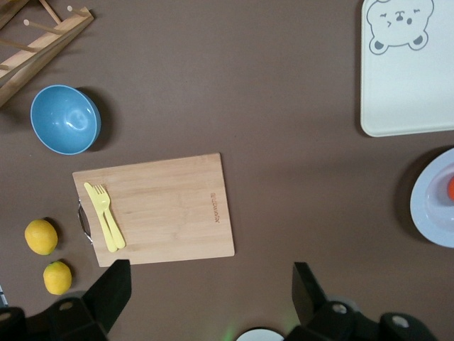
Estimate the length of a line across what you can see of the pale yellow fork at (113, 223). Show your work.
Real span ≈ 15.6 cm
Edge pixels: (98, 184), (122, 247)
Span in pixels = √((122 - 98)² + (247 - 184)²) = 67 px
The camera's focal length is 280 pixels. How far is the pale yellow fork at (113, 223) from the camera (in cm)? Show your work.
Distance = focal length × real span / span in pixels = 280 × 15.6 / 67 = 65.2 cm
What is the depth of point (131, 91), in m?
0.563
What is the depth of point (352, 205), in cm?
59.5
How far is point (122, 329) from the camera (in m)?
0.718
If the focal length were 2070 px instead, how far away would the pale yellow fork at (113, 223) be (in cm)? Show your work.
Distance = focal length × real span / span in pixels = 2070 × 15.6 / 67 = 482.0 cm
